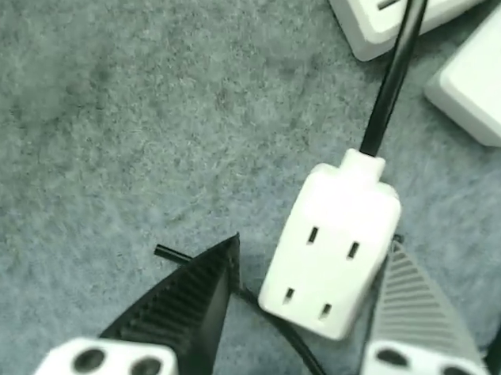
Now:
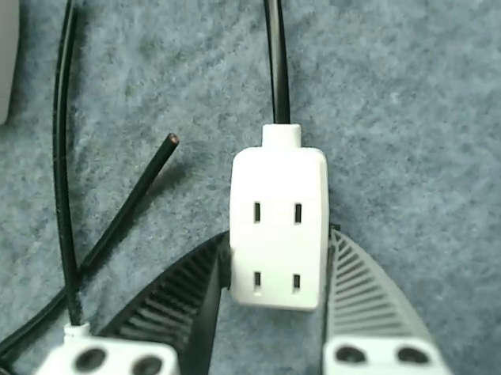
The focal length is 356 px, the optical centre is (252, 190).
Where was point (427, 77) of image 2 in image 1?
out of view
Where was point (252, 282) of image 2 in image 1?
moved
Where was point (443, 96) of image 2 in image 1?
out of view
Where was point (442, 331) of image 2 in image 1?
out of view
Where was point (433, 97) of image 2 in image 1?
out of view
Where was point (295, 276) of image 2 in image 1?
moved
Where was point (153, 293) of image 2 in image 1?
on the gripper
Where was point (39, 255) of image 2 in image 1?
[453, 305]
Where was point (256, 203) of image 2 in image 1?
moved
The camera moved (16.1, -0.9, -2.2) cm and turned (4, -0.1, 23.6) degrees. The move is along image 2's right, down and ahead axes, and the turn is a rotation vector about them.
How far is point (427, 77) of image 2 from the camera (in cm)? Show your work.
In image 1: out of view, so can't triangulate
Depth ≈ 11.1 cm
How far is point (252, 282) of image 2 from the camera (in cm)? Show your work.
In image 1: it moved, so can't triangulate
Depth ≈ 10.9 cm
